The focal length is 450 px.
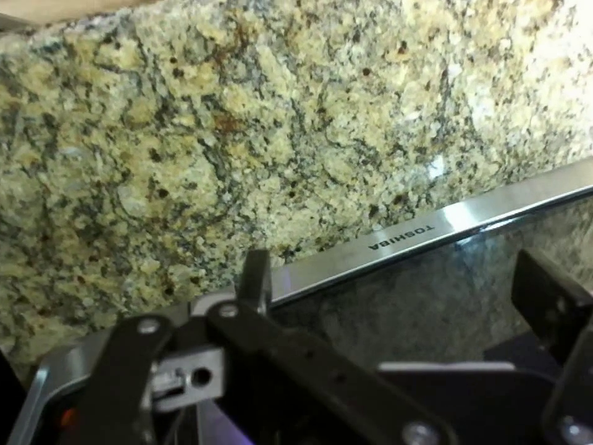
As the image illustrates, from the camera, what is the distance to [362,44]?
32.6 centimetres

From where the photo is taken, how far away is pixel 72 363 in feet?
0.908

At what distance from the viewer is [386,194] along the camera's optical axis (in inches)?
14.70

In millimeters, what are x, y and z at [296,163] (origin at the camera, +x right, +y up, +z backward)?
(0, 45, -346)

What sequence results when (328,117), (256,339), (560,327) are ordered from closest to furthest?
1. (256,339)
2. (560,327)
3. (328,117)

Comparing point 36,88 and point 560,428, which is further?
point 36,88

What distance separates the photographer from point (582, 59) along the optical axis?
37.9 centimetres

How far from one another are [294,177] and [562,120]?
24.6 centimetres

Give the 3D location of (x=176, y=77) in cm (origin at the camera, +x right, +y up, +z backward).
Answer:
(-7.9, 9.6, -30.3)

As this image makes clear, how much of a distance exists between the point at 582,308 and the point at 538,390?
0.046 metres

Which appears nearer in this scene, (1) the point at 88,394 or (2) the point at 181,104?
(1) the point at 88,394

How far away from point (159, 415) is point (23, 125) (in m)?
0.261

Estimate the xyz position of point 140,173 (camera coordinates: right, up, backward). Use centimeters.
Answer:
(-10.8, 3.4, -31.9)

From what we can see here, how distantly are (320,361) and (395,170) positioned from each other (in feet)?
0.977

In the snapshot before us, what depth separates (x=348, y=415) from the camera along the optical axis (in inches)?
2.89

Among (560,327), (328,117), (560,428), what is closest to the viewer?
(560,428)

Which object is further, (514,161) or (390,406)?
(514,161)

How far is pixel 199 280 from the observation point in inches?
14.01

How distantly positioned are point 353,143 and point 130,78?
0.539ft

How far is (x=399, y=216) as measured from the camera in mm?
384

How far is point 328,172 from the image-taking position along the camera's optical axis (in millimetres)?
354

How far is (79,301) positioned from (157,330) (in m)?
0.264

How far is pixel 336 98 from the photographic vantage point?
33.6 cm
